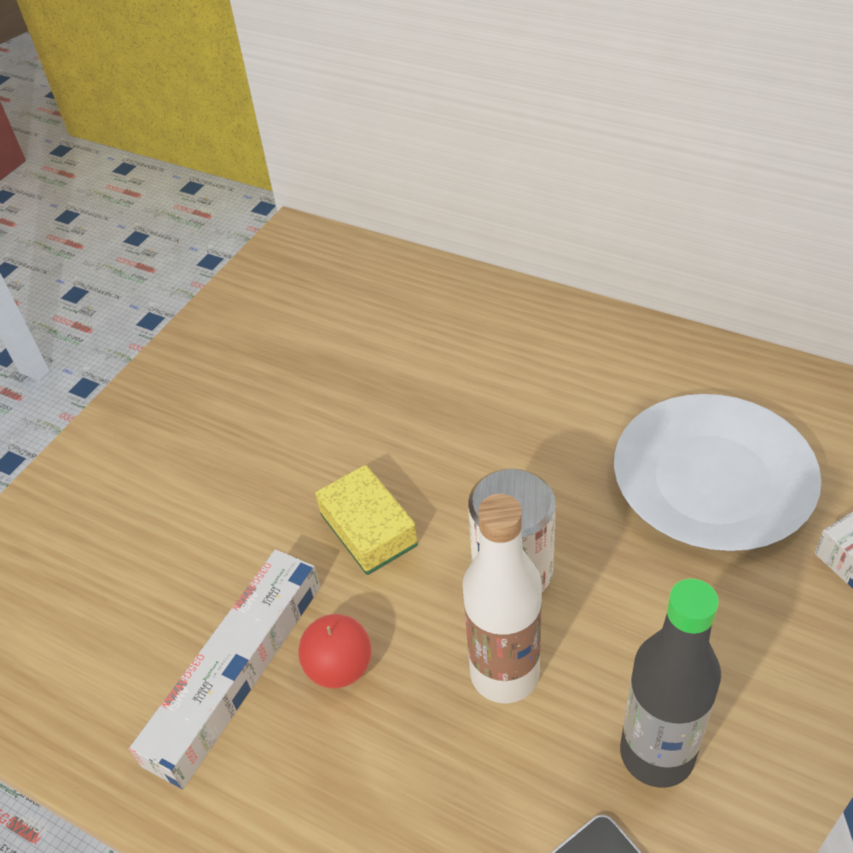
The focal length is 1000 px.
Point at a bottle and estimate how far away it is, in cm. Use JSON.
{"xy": [672, 689], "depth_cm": 67.7}
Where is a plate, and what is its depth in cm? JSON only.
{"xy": [717, 472], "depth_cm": 98.3}
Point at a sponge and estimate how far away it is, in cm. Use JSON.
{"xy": [367, 519], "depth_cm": 93.5}
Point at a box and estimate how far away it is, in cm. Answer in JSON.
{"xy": [225, 670], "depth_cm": 84.1}
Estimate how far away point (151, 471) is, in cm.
104.3
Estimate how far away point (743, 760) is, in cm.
79.7
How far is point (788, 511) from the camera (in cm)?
93.5
